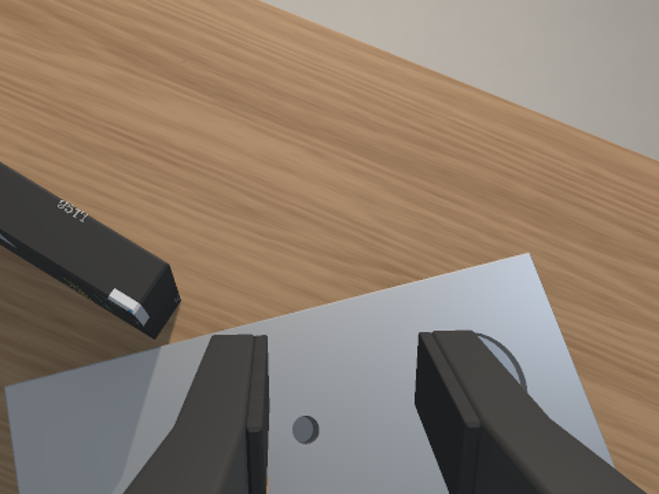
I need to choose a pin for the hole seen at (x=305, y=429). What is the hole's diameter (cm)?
~1 centimeter
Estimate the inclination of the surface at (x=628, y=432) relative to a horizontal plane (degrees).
~0 deg
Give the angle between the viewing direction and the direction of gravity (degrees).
~20 deg
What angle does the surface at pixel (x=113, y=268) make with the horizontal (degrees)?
~0 deg
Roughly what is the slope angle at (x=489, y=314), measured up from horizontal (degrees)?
~0 deg
